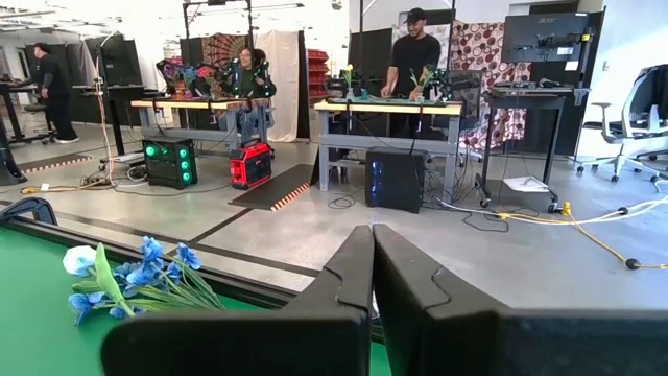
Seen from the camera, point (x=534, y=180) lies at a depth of 9.9 feet.
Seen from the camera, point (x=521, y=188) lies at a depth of 9.2 feet.
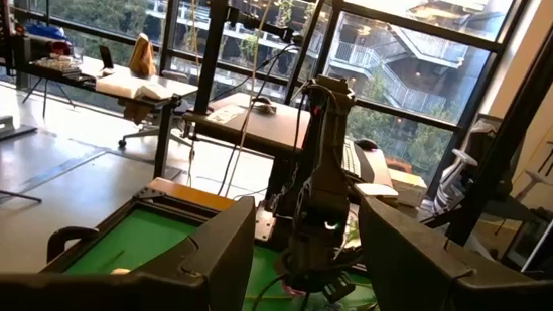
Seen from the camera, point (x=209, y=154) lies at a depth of 10.6 feet.
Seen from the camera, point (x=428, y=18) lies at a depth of 10.0 feet.
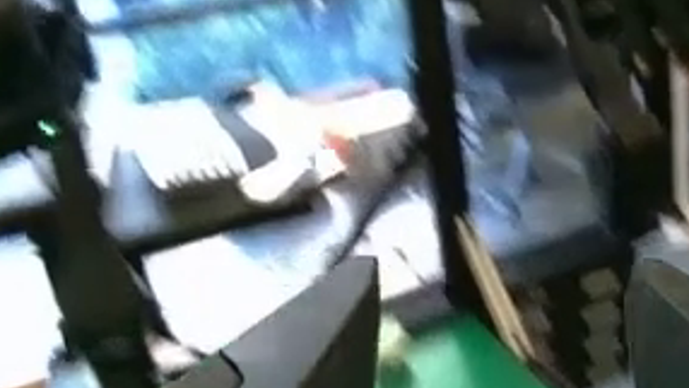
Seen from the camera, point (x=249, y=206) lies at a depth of 3.8 feet.
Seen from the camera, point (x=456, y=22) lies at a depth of 10.1 feet.
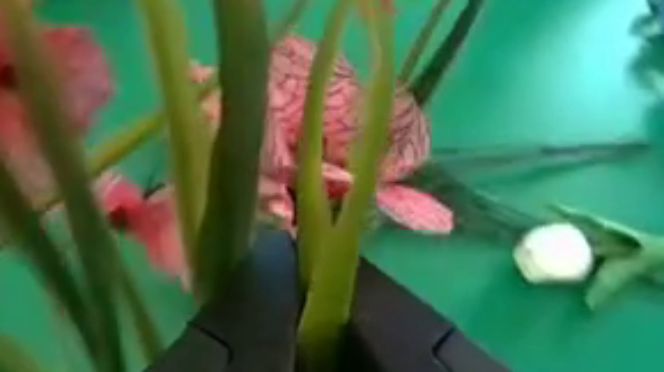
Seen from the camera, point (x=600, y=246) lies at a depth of 1.7 feet.
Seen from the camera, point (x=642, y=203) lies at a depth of 1.8 feet.
